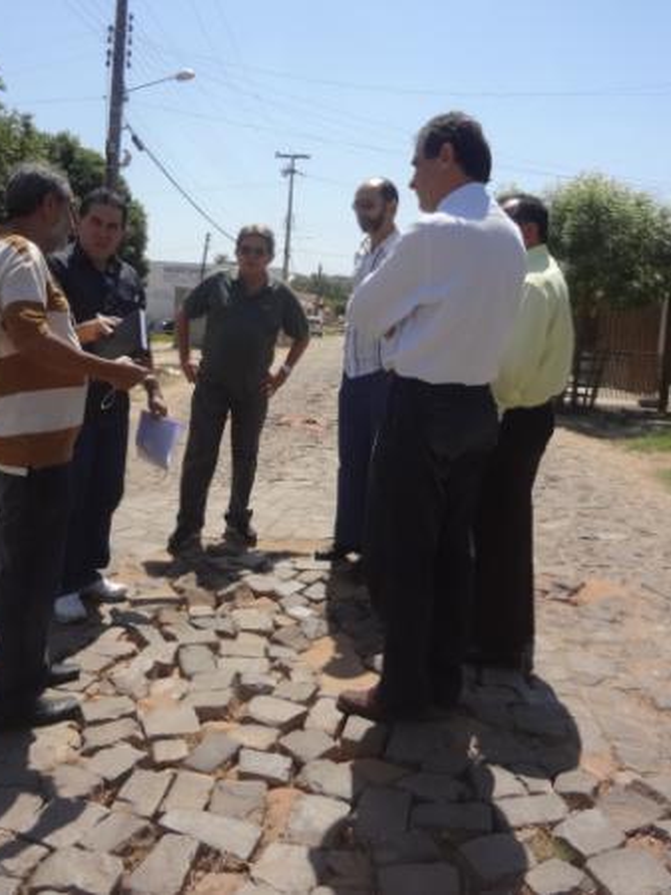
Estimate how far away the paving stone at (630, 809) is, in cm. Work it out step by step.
Opposite edges: (601, 791), (659, 818)
Actual size: about 19.0 cm
Size in pixels = sqrt((659 - 601)^2 + (818 - 791)^2) = 64 px
Focal length: about 910 px
Distance = focal length * actual size / size in pixels = 910 * 19.0 / 64 = 270.2 cm
